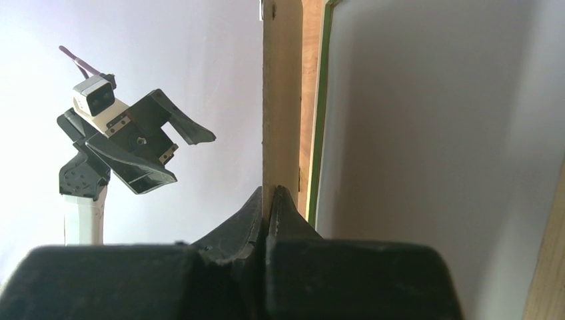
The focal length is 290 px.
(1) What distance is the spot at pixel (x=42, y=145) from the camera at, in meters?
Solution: about 0.781 m
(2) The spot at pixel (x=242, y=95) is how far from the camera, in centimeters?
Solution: about 82.9 cm
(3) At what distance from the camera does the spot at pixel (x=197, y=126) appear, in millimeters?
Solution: about 435 mm
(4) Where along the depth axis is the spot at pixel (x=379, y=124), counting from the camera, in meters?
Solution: about 0.260 m
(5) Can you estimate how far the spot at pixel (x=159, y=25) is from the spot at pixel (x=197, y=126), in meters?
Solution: about 0.459 m
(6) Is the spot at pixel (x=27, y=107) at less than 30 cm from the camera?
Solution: no
